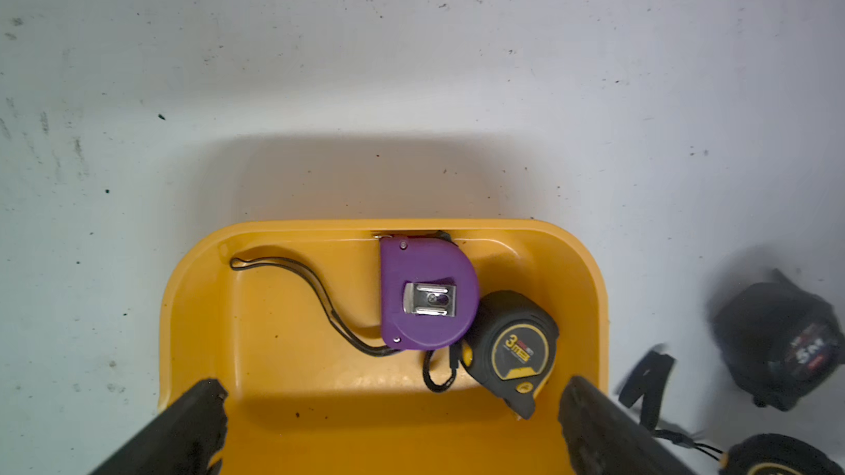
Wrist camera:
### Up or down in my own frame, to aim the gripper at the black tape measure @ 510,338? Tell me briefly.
It's down in the gripper's frame.

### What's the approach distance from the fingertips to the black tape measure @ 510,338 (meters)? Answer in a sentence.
Depth-wise, along the approach, the black tape measure @ 510,338 lies in front of the fingers by 0.099 meters.

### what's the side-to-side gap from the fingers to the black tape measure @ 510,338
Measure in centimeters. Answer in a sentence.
To be in line with the black tape measure @ 510,338, the fingertips should slide 7.6 centimeters right.

